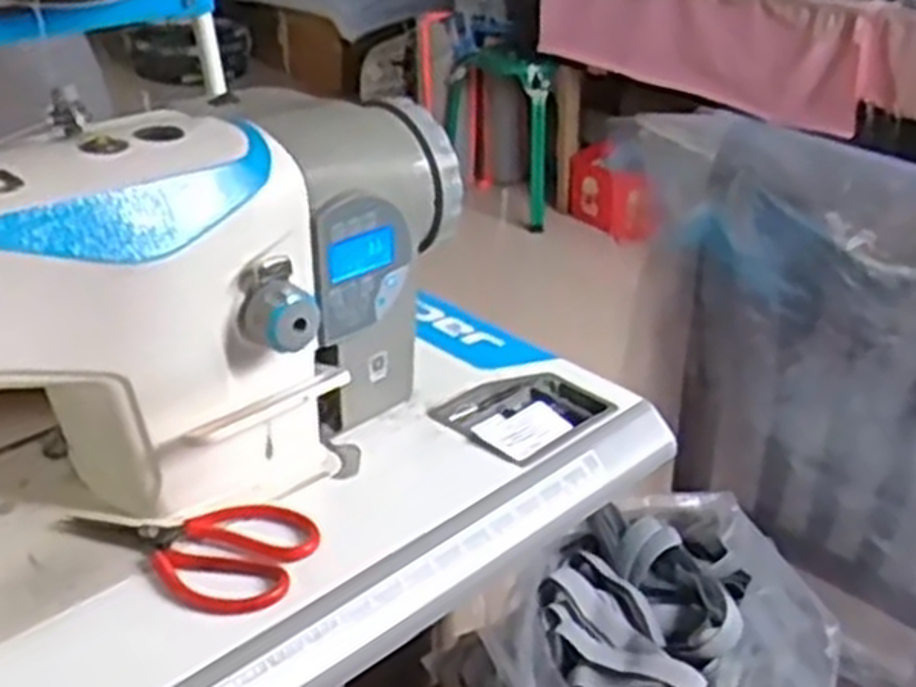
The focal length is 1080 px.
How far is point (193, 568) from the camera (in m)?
0.668
